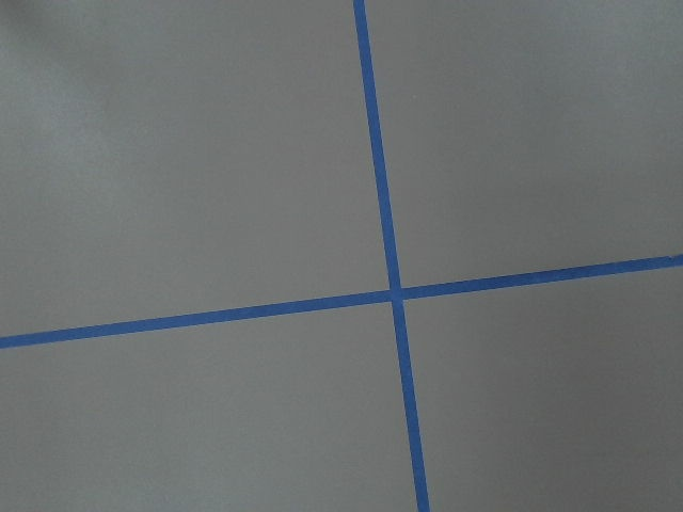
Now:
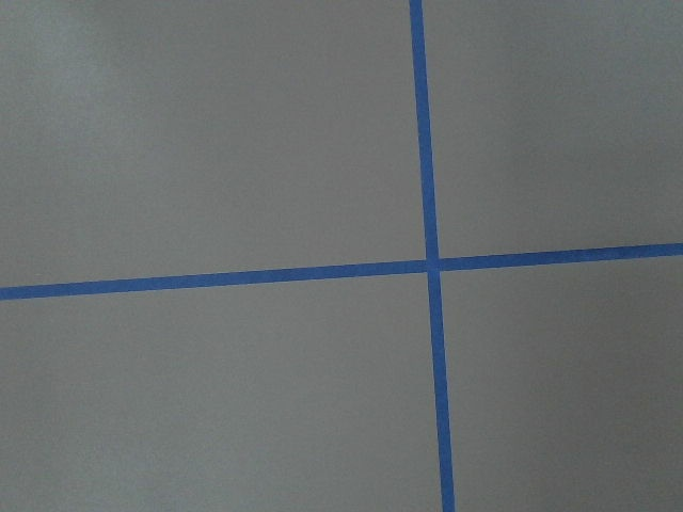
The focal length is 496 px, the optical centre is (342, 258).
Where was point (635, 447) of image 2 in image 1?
[597, 455]
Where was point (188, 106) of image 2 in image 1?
[169, 164]
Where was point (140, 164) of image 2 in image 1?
[129, 219]
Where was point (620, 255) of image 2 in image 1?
[567, 276]
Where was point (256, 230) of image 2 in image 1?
[235, 272]
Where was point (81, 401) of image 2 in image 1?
[83, 437]
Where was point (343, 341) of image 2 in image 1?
[318, 369]
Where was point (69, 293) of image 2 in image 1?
[69, 338]
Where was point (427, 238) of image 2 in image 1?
[389, 270]
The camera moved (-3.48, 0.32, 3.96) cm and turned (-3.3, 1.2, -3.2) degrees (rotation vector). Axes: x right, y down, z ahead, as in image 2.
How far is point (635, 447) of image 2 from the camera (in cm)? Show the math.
In image 1: (597, 455)
Lens distortion: small
Without the rotation = (597, 455) rotated by (3.3, -1.2, 3.2) degrees = (569, 434)
Shift in x = 569 - 635 = -66 px
Pixels from centre = 569 - 342 = 227 px
Depth = (focal length * move right - pixels from centre * move ahead) / shift = (496 * (-3.48) - 227 * 3.96) / (-66) = (-1726.08 - 898.92) / (-66) = -2625 / (-66) = 39.8 cm
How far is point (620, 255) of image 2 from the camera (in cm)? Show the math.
In image 1: (567, 276)
Lens distortion: small
Without the rotation = (567, 276) rotated by (3.3, -1.2, 3.2) degrees = (554, 260)
Shift in x = 554 - 620 = -66 px
Pixels from centre = 554 - 342 = 212 px
Depth = (focal length * move right - pixels from centre * move ahead) / shift = (496 * (-3.48) - 212 * 3.96) / (-66) = (-1726.08 - 839.52) / (-66) = -2565.6 / (-66) = 38.9 cm
